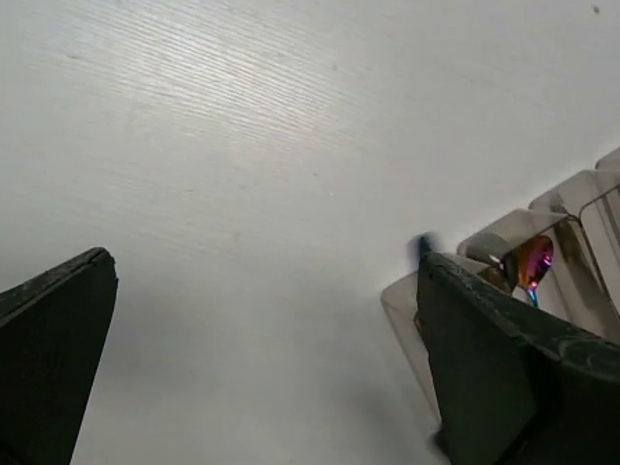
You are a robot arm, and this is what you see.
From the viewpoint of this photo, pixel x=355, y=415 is 47 centimeters away.
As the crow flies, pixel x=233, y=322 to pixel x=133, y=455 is 13 centimeters.
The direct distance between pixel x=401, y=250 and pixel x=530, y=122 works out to 16 centimeters.
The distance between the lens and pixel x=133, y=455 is 42 centimeters.
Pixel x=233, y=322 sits 43 centimeters from the camera.
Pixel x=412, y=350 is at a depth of 47 centimeters.
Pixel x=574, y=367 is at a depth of 7 centimeters.
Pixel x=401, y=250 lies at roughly 46 centimeters from the camera.
